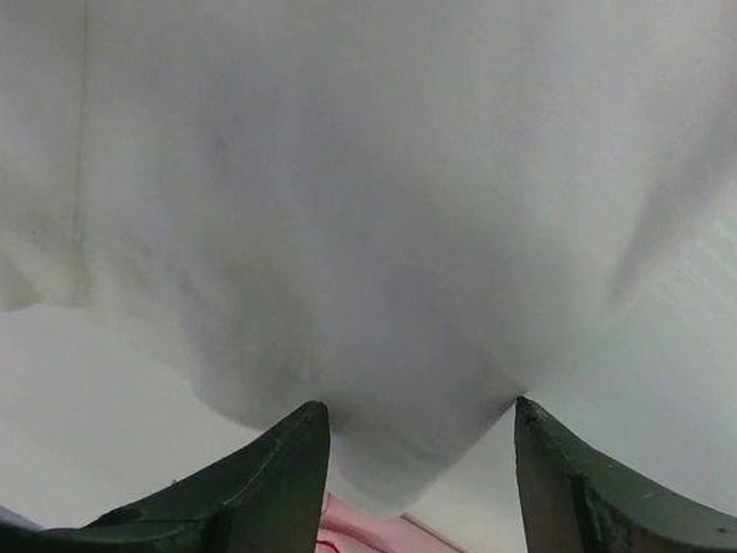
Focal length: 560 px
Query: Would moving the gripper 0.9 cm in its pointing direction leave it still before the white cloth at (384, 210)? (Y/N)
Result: Y
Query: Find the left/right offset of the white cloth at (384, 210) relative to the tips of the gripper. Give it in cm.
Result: 0.8 cm left.
